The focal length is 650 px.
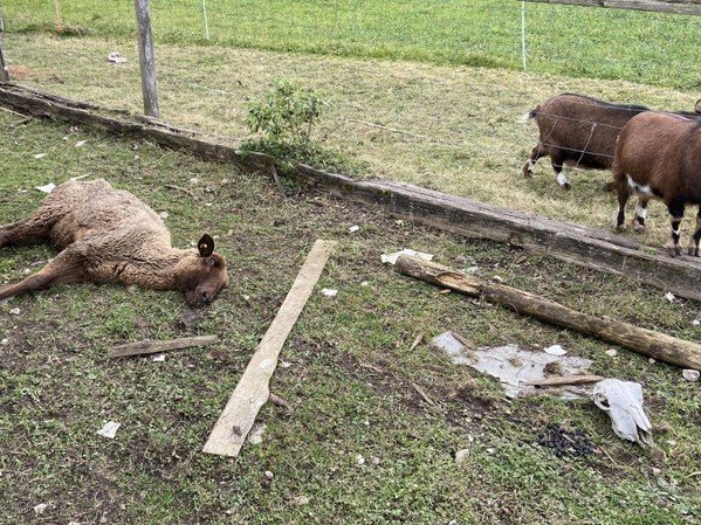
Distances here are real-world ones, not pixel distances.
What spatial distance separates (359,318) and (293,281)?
0.69 metres

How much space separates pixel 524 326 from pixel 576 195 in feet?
9.85

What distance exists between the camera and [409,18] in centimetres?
1633

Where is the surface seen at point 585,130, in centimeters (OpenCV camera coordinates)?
(245, -139, 700)

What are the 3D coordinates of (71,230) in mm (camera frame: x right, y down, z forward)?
(-2246, -255, 5104)

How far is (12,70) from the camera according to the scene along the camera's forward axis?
412 inches

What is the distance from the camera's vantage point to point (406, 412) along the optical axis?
3.74m

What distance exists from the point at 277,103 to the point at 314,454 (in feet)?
13.3

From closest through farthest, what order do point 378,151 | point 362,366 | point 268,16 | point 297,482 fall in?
point 297,482, point 362,366, point 378,151, point 268,16

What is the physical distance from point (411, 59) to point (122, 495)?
11.2m

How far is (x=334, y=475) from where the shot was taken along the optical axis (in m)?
3.30

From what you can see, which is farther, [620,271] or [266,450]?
[620,271]

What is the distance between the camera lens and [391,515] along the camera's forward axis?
310 centimetres

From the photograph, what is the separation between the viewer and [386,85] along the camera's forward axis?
35.5 ft

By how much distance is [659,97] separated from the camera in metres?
10.2

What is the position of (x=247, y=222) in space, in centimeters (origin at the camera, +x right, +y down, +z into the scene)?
(-94, -36, 585)

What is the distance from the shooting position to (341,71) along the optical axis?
1166cm

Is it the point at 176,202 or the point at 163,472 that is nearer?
the point at 163,472

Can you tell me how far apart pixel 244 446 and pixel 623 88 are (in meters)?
9.58

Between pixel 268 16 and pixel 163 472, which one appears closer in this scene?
pixel 163 472

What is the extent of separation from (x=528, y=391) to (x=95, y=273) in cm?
316

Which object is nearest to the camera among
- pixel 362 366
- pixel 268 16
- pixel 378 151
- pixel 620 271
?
pixel 362 366

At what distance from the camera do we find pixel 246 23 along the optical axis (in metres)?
15.6
